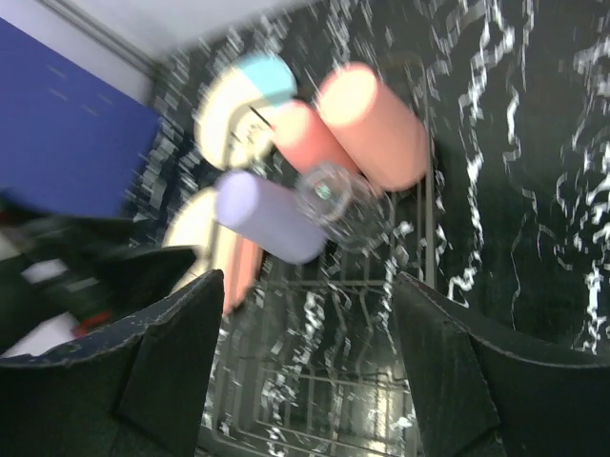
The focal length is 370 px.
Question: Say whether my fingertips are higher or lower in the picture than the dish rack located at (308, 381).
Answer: higher

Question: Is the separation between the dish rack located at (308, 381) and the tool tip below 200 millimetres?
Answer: no

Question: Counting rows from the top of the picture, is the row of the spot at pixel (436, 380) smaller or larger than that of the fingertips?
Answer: larger

